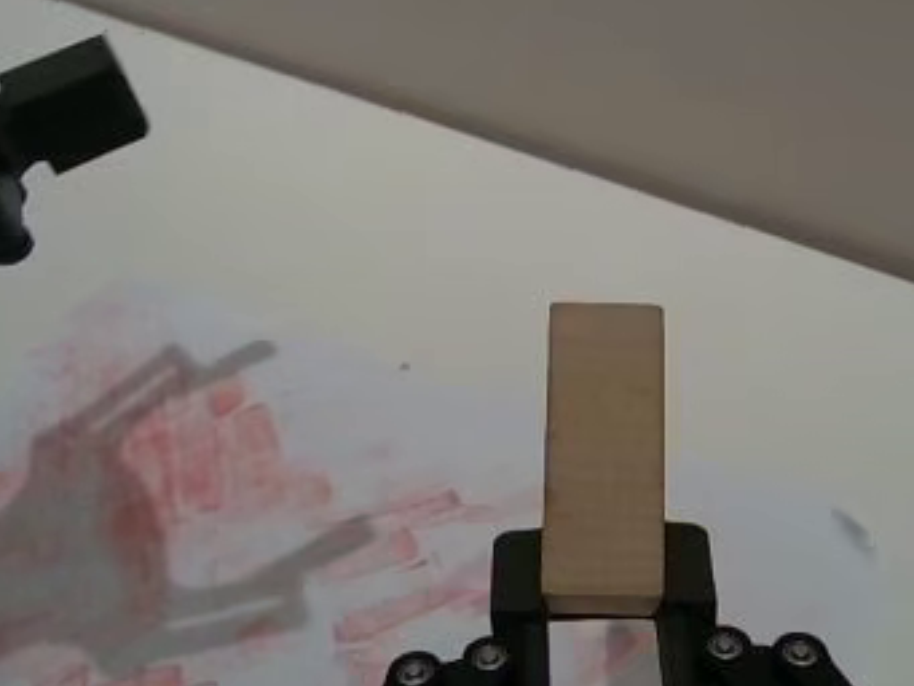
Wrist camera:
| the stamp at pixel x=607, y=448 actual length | 0.048 metres |
